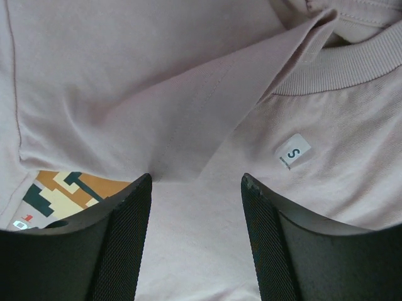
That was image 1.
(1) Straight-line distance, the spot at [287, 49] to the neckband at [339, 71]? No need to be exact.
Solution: 0.03 m
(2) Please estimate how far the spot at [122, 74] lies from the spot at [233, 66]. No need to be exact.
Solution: 0.07 m
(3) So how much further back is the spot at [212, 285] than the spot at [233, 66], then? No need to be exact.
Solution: 0.12 m
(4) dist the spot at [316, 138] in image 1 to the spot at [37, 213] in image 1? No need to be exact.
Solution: 0.24 m
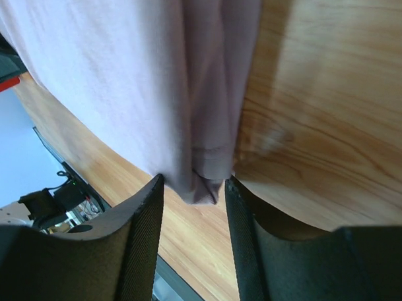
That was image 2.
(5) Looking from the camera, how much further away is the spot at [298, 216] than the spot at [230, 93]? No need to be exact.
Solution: 0.02 m
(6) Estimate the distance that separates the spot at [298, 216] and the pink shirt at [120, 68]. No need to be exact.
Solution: 0.11 m
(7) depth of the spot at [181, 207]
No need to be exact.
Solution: 0.24 m
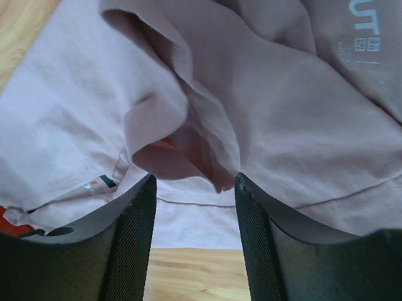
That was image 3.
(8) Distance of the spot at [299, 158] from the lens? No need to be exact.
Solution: 0.16 m
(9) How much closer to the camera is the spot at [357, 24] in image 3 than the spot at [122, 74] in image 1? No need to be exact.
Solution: 0.03 m
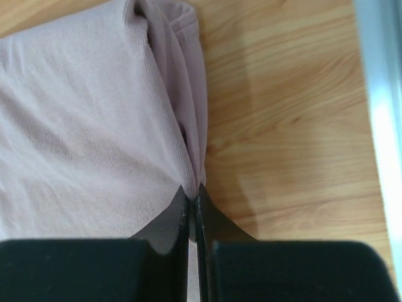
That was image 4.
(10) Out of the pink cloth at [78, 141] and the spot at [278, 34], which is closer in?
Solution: the spot at [278, 34]
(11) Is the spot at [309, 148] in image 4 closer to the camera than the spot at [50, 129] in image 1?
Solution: yes
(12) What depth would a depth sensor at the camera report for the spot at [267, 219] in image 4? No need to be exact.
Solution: 0.16 m
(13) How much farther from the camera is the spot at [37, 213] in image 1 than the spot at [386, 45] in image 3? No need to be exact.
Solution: 0.12 m
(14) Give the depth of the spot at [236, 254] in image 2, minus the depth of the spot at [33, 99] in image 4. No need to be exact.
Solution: -0.07 m
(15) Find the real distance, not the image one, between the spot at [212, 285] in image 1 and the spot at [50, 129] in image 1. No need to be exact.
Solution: 0.20 m
